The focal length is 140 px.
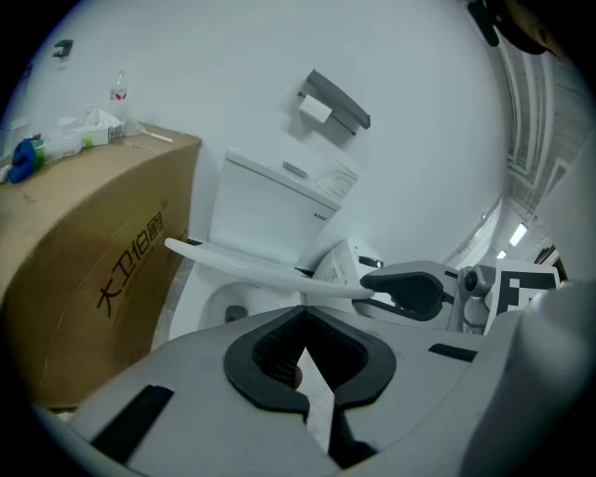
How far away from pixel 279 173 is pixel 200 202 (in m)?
0.520

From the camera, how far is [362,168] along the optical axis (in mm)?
623

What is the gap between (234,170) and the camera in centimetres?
30.8

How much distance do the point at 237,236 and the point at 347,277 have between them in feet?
1.801

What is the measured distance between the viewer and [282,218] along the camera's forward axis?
0.416m

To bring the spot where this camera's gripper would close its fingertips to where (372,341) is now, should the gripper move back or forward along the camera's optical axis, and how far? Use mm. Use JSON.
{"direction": "back", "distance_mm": 55}

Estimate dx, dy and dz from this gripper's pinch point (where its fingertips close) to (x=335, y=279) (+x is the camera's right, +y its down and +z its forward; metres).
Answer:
(0.176, 0.173, 0.631)

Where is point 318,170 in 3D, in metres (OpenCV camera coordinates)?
(0.073, -0.308, 0.606)

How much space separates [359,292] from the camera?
0.139 meters

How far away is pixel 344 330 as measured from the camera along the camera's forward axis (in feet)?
0.227

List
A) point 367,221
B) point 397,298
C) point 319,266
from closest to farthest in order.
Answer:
point 397,298 → point 367,221 → point 319,266

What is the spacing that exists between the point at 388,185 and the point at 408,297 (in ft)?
2.499

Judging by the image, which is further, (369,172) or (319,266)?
(319,266)

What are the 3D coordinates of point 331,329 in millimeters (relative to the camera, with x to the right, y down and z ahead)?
(18, 55, 75)

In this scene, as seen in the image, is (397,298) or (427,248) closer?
(397,298)

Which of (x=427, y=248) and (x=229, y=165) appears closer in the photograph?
(x=229, y=165)

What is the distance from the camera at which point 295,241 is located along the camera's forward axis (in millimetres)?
484

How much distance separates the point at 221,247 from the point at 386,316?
1.588ft

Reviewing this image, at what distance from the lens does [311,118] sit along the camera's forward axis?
46.1cm

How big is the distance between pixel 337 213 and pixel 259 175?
54.3cm

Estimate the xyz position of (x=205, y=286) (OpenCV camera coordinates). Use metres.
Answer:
(-0.257, 0.131, 0.322)

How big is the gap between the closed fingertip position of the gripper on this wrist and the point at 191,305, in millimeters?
342

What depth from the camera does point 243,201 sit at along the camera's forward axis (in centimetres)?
36.3

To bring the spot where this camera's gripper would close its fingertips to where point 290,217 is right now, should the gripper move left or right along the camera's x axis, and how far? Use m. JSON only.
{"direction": "left", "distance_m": 0.043}

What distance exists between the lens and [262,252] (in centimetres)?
48.3

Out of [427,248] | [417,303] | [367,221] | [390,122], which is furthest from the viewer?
[427,248]

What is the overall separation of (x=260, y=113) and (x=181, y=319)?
2.272ft
